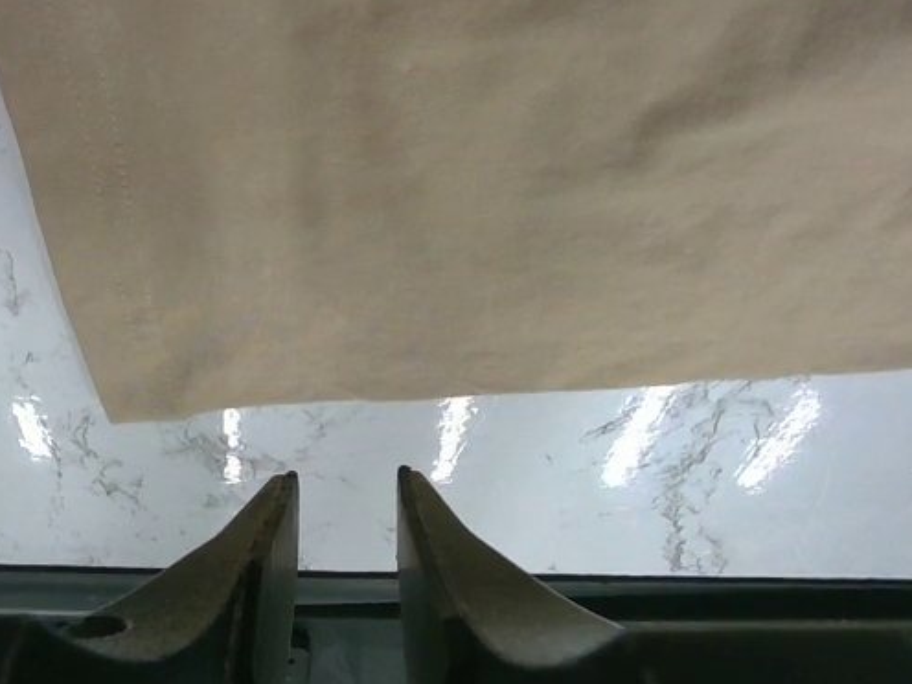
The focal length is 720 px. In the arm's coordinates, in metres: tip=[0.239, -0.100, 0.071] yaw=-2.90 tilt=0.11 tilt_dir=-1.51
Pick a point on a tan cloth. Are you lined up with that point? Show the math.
Tan cloth: at (328, 173)
Going straight down, the gripper lands at: (341, 300)
Error right in the image ≈ -0.002 m
Error up in the image ≈ 0.038 m
Image right, in the arm's axes = (cos(yaw), sin(yaw)) = (cos(-2.90), sin(-2.90)) = (-0.971, -0.239)
Image up, in the arm's axes = (-sin(yaw), cos(yaw)) = (0.239, -0.971)
Move = error right * image right + error up * image up = -0.002 * (-0.971, -0.239) + 0.038 * (0.239, -0.971) = (0.011, -0.036) m
Target = tip + move = (0.239, -0.100) + (0.011, -0.036) = (0.250, -0.136) m
Length of the move = sqrt(0.011^2 + (-0.036)^2) = 0.038 m
Lined up (within 0.02 m)? 0.038 >= 0.02, so no
